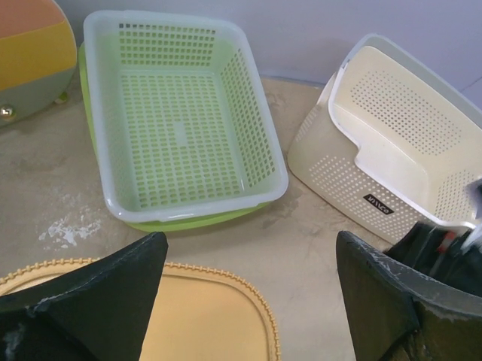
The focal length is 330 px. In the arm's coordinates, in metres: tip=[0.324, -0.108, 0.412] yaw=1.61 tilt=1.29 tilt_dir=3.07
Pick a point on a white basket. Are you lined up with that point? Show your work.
White basket: pixel (192, 161)
Going straight down, the gripper lands at: (207, 271)
Offset right in the picture ≈ 0.010 m (measured parallel to the ground, though from here the point appears left of the landing spot)
Offset up in the picture ≈ 0.235 m
Picture right, in the arm's axes = (cos(yaw), sin(yaw)) = (cos(1.61), sin(1.61)) = (-0.039, 0.999)
Picture up, in the arm's axes = (-sin(yaw), cos(yaw)) = (-0.999, -0.039)
Move = offset right * picture right + offset up * picture up = 0.010 * (-0.039, 0.999) + 0.235 * (-0.999, -0.039) = (-0.235, 0.001) m
New position = tip + move = (0.324, -0.108) + (-0.235, 0.001) = (0.089, -0.107) m
Length of the move = sqrt((-0.235)^2 + 0.001^2) = 0.235 m
Lined up (within 0.02 m)? 0.235 >= 0.02, so no
